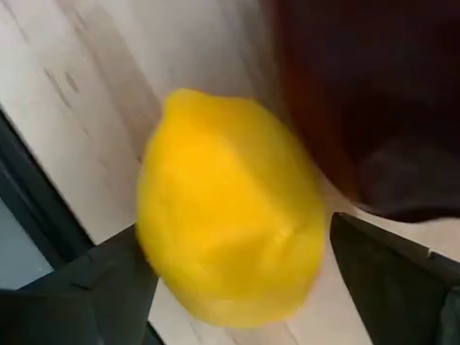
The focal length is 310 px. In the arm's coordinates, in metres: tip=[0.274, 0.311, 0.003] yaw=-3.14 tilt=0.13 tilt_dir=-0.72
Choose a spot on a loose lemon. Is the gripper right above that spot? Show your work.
Loose lemon: pixel (233, 207)
Spot straight below the gripper: (254, 226)
Error right in the image ≈ -0.005 m
Error up in the image ≈ 0.019 m
Image right, in the arm's axes = (cos(yaw), sin(yaw)) = (cos(-3.14), sin(-3.14)) = (-1.000, -0.002)
Image up, in the arm's axes = (-sin(yaw), cos(yaw)) = (0.002, -1.000)
Move = error right * image right + error up * image up = -0.005 * (-1.000, -0.002) + 0.019 * (0.002, -1.000) = (0.005, -0.019) m
Goal = tip + move = (0.274, 0.311) + (0.005, -0.019) = (0.279, 0.292) m
Distance to move = sqrt(0.005^2 + (-0.019)^2) = 0.01965 m
Lined up (within 0.02 m)? 0.01965 < 0.02, so yes
